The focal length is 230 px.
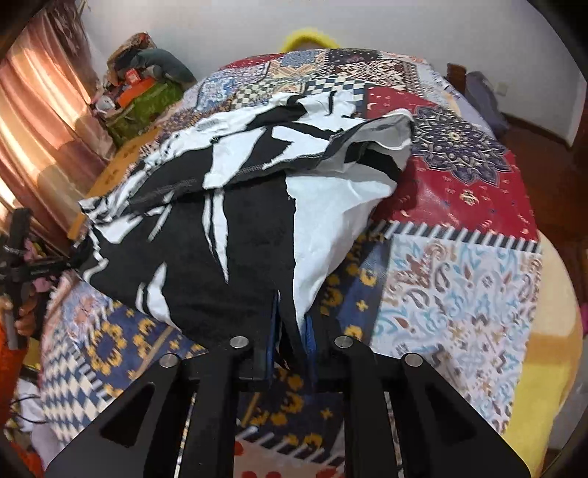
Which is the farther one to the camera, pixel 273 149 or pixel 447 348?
pixel 273 149

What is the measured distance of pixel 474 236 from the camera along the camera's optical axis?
11.4 cm

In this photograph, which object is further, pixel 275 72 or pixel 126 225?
pixel 275 72

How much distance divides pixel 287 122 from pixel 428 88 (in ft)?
1.231

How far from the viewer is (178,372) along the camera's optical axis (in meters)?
0.060

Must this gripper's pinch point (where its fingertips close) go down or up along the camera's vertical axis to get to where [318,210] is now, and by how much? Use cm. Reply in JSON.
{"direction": "up", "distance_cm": 5.7}

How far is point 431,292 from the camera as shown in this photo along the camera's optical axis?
12.3 centimetres

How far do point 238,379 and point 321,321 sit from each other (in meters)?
0.043

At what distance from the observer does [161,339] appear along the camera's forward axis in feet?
0.407

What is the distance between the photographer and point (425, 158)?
15.0 centimetres

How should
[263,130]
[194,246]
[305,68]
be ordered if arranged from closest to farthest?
[194,246]
[263,130]
[305,68]

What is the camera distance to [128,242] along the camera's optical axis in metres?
0.190

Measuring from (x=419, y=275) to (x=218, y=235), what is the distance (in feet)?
0.469

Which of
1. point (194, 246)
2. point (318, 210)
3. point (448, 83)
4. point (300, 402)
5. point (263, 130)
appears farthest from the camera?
point (448, 83)

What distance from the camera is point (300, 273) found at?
0.118 meters

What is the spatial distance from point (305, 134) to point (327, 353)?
161 millimetres

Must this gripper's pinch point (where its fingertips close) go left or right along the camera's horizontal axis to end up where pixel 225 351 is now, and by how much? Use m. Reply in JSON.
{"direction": "left", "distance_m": 0.023}

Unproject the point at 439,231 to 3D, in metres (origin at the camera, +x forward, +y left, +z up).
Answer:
(0.128, -0.104, 0.009)

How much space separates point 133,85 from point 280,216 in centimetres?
168.1

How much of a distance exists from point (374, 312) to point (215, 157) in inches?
7.41

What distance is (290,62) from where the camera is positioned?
49.2 cm

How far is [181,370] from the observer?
64 mm

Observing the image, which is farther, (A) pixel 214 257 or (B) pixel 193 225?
(B) pixel 193 225

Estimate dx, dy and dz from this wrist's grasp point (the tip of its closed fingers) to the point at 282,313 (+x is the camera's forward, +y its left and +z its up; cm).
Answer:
(-2.3, 0.3, 0.3)

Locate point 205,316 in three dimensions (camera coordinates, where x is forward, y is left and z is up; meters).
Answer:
(0.129, 0.050, -0.045)

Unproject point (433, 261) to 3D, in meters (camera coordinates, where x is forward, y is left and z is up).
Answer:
(0.127, -0.097, -0.012)

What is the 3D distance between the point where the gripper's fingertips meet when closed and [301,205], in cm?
6.2
